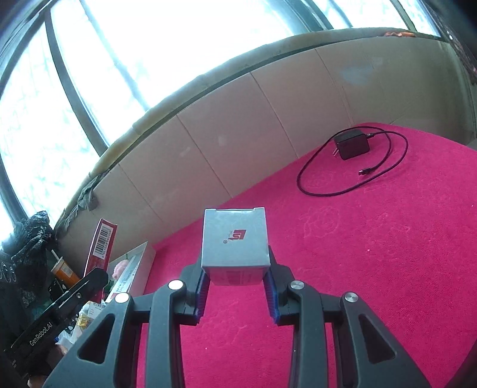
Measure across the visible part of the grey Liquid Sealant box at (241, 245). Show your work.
Physical size ≈ 3.1 cm
Edges: (202, 247), (267, 245)
Size in the image = √((267 − 202)² + (247 − 245)²) = 65 px
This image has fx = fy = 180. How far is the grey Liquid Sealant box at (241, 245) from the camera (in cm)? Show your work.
Distance from the camera = focal length × physical size ÷ size in the image = 180 × 3.1 ÷ 65 = 8.6 cm
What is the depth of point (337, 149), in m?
0.32
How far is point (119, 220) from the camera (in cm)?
46.9
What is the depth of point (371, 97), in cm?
36.9
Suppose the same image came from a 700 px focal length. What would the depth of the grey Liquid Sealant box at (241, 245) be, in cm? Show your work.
Distance from the camera = focal length × physical size ÷ size in the image = 700 × 3.1 ÷ 65 = 33.4 cm
